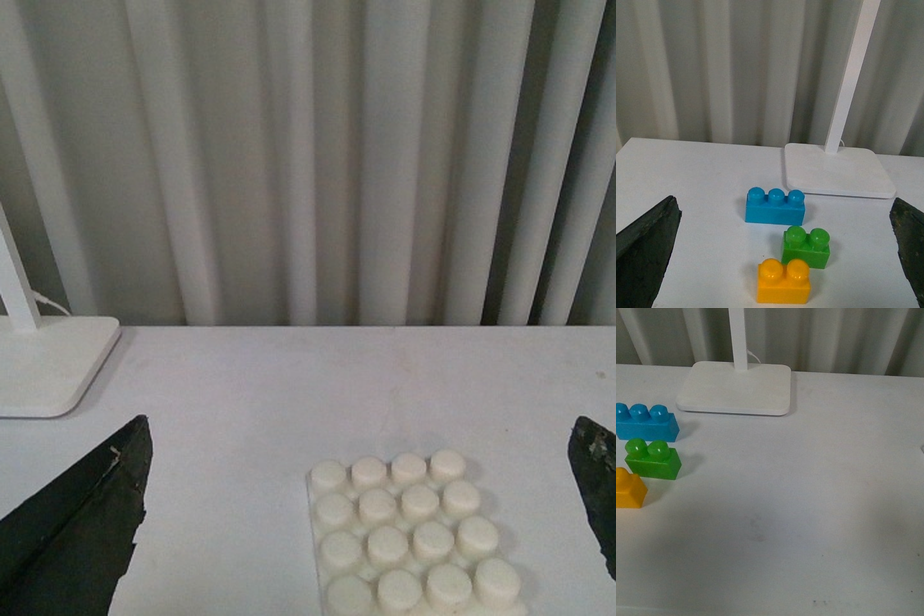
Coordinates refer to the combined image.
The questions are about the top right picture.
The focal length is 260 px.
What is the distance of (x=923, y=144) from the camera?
0.727 m

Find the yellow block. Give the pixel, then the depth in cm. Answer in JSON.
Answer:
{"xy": [784, 281], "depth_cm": 30.0}

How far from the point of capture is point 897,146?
679mm

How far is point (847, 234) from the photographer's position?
425mm

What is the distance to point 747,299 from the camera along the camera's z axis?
12.53 inches

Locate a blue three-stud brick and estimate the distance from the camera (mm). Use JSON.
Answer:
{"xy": [775, 205], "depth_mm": 405}

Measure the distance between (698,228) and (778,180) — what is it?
0.665ft

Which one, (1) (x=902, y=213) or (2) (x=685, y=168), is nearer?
(1) (x=902, y=213)

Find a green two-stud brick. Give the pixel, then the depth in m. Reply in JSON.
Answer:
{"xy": [807, 245], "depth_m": 0.349}

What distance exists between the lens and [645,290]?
0.075 m

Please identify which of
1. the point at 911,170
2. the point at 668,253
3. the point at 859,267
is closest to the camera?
the point at 668,253

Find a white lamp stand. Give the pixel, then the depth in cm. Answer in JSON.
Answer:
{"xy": [839, 170], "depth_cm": 56.4}

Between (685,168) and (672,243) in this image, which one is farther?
(685,168)

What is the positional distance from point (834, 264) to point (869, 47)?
46.8 centimetres

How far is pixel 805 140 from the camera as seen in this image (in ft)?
2.345

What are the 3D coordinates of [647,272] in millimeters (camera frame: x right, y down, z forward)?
(-37, 36, 76)

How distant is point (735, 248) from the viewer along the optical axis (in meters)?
0.382

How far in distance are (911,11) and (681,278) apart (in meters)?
0.661

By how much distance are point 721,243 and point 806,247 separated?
0.428 ft

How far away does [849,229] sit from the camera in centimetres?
43.6

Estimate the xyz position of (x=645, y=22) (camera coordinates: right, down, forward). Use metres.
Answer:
(-0.263, -0.279, 0.530)
